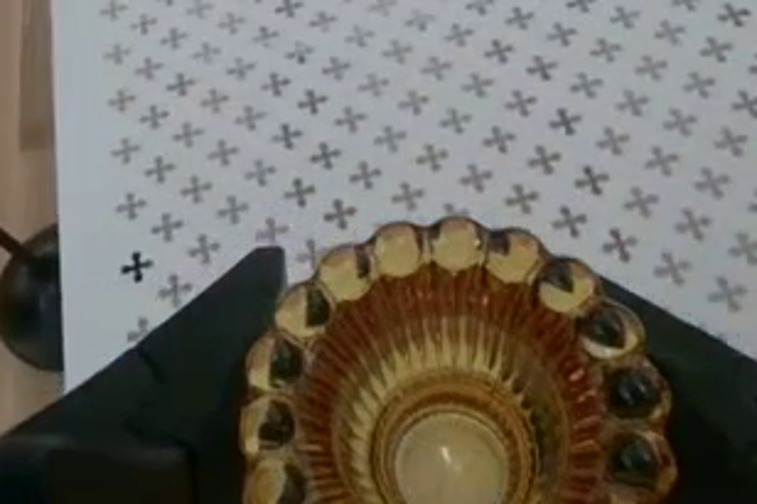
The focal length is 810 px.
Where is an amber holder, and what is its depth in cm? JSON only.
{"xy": [458, 451], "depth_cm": 7.5}
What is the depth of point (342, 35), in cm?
19.8
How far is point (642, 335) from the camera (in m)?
0.074
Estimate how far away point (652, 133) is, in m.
0.171
